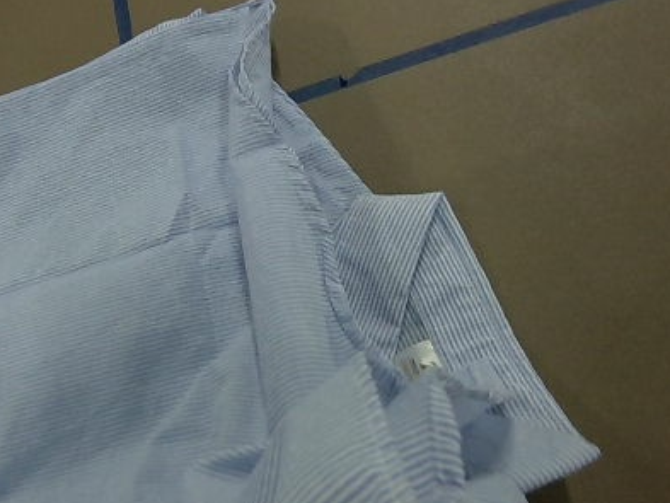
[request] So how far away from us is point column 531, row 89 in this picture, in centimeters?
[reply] about 43.0 centimeters
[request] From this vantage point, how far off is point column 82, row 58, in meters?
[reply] about 0.499 meters
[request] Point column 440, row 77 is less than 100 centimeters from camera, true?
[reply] yes
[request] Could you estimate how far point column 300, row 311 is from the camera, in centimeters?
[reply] about 36.6 centimeters
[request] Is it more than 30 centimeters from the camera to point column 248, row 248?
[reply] yes
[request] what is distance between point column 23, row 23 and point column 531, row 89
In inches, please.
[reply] about 13.4 inches
